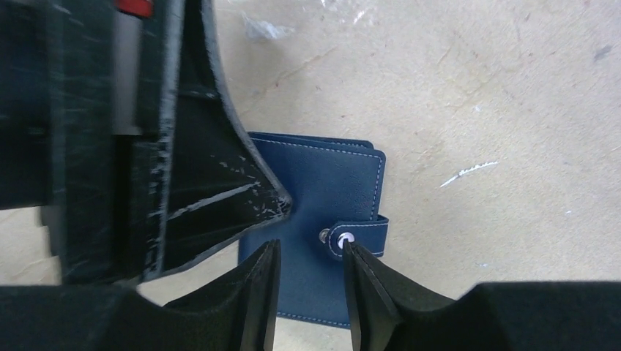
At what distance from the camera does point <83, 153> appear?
7.1 cm
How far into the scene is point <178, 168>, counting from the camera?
11.1 cm
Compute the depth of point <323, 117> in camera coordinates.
18.7 cm
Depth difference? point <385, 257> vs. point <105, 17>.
12.9 cm
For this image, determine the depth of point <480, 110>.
18.3 cm
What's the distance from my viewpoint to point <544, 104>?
18.1 cm
